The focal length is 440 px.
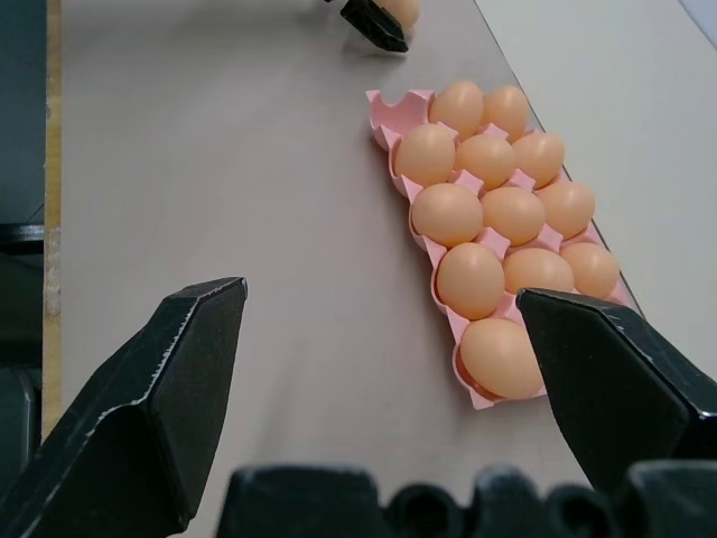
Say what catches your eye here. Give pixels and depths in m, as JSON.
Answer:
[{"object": "single empty pink cup", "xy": [394, 112], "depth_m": 0.331}]

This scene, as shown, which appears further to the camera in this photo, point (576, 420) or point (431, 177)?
point (431, 177)

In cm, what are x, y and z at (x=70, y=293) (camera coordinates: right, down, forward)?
(-15.3, 1.3, 23.8)

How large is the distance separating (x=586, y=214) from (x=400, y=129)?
14.4 centimetres

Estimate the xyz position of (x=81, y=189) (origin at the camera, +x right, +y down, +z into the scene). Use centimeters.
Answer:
(-16.5, -4.8, 26.8)

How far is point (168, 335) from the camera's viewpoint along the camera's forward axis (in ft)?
0.22

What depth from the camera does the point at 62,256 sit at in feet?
0.81

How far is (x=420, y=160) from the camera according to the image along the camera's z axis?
0.923 ft

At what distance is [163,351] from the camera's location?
0.06 metres

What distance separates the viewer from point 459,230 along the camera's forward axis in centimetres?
25.9

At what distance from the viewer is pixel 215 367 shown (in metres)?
0.08

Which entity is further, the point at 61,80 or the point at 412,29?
the point at 412,29

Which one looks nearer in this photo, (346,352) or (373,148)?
(346,352)

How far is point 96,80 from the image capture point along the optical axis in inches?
12.20

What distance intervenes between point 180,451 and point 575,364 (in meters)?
0.07

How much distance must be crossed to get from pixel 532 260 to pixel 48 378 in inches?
10.63

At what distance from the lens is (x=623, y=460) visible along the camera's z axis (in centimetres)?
6.7

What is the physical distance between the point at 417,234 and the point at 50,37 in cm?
30.6
